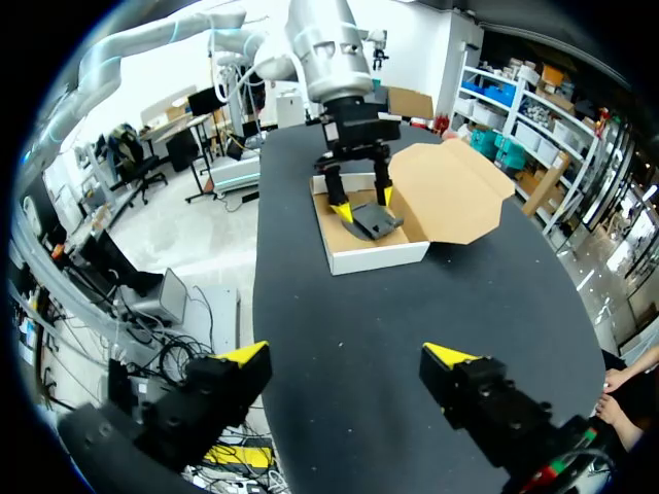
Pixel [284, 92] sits 2.25 metres from the camera.
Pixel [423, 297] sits 0.29 metres from the camera.
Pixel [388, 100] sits 1.10 metres from the camera.
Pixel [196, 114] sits 1.30 metres from the camera.
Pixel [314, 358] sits 0.23 metres from the camera.
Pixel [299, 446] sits 0.17 metres from the camera.
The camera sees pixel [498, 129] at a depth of 1.99 metres.
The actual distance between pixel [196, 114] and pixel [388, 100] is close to 1.74 metres.
